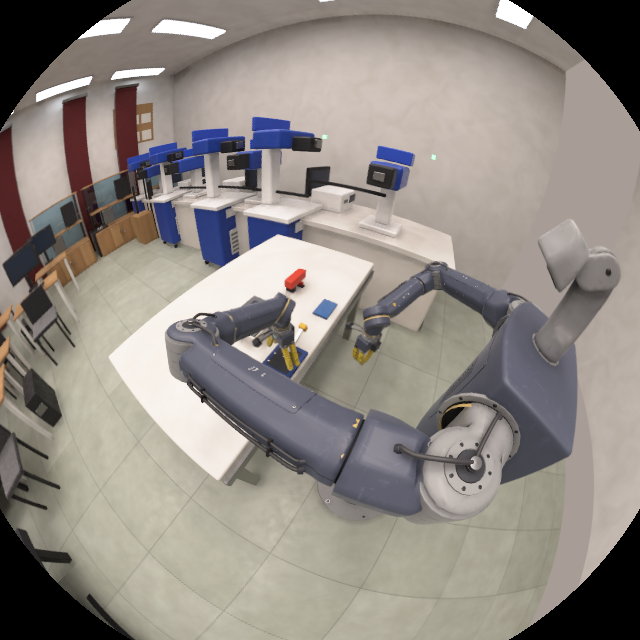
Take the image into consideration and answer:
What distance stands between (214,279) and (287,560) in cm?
177.8

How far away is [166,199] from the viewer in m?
2.531

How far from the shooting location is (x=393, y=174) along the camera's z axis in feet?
4.009

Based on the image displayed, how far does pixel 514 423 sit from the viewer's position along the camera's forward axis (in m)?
0.176

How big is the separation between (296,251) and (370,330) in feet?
3.439

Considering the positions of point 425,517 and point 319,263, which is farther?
point 319,263

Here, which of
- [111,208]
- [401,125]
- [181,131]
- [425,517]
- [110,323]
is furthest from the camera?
[181,131]

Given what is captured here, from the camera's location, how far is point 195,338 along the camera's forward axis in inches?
12.61

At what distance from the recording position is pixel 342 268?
1.448 metres

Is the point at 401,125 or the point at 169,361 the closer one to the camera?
the point at 169,361

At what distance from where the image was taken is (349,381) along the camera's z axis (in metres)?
1.728

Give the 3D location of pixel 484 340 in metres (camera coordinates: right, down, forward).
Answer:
(1.991, 0.248, 2.197)

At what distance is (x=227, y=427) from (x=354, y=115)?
3.804 metres

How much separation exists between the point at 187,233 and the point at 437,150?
3931mm

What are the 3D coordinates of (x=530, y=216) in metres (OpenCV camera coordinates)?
(2.972, -1.461, 1.913)

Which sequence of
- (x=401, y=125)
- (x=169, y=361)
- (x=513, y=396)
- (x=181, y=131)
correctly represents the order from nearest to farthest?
(x=513, y=396), (x=169, y=361), (x=401, y=125), (x=181, y=131)

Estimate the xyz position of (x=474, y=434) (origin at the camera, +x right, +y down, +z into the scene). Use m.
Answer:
(0.168, 0.124, 0.181)

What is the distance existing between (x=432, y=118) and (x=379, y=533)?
426.3cm

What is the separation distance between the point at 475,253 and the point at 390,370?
2.447 metres

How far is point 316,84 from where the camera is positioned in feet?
6.816

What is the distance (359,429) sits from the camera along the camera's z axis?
216 millimetres

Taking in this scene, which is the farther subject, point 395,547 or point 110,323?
point 110,323

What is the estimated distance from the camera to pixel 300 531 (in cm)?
90.1
